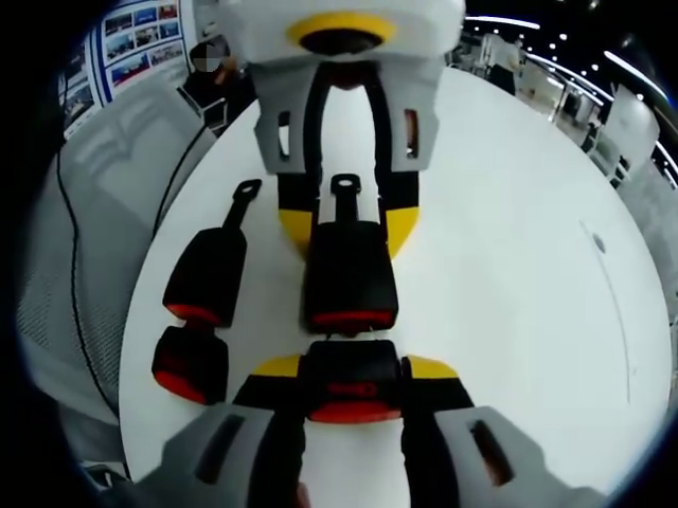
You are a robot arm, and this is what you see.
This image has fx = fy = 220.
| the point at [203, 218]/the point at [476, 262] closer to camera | point at [476, 262] |
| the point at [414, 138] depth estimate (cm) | 10 |
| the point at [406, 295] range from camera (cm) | 15 |
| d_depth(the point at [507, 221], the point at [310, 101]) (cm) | 10 |
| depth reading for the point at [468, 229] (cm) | 18 |
